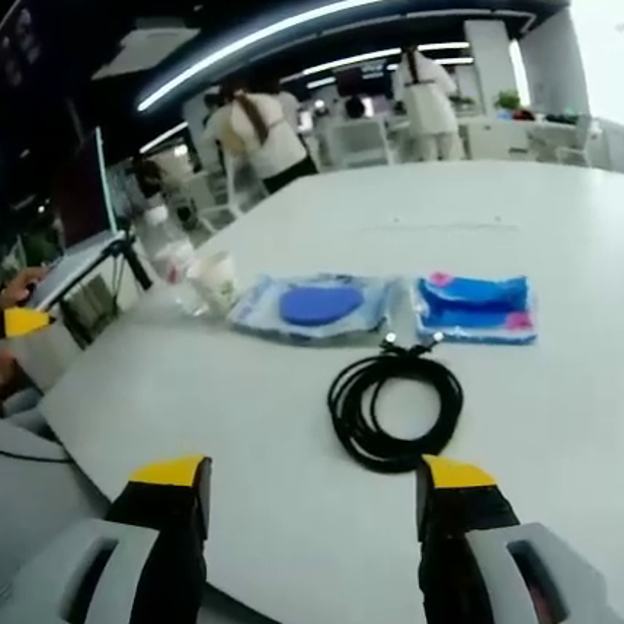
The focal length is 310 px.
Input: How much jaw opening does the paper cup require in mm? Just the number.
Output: 57
